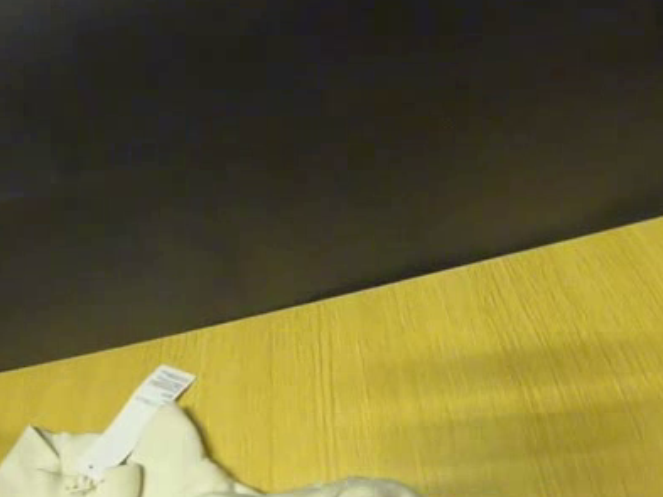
viewer distance to the point at <137, 162>: 276 mm
camera distance difference the point at <398, 322> vs the point at <221, 452>: 53 mm
the point at <134, 351> to the point at <39, 486> dist: 147 mm
the point at <225, 437> camera distance: 322 mm
